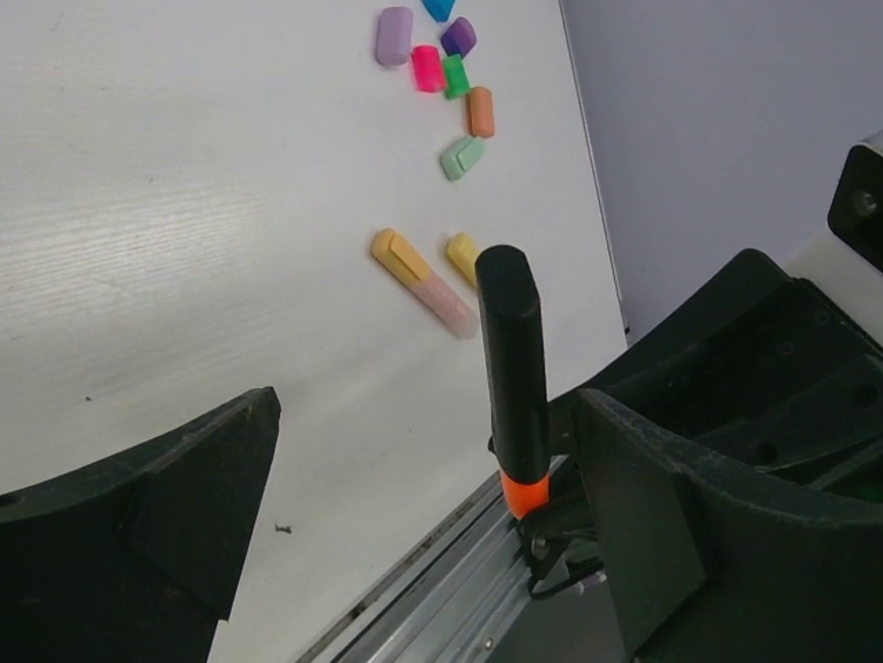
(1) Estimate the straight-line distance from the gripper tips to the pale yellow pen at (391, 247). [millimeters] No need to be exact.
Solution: about 233 mm
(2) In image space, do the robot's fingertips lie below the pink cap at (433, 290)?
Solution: yes
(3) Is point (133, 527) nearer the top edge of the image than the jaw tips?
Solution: no
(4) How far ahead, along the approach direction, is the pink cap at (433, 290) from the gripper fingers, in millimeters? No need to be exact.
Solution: about 197 mm
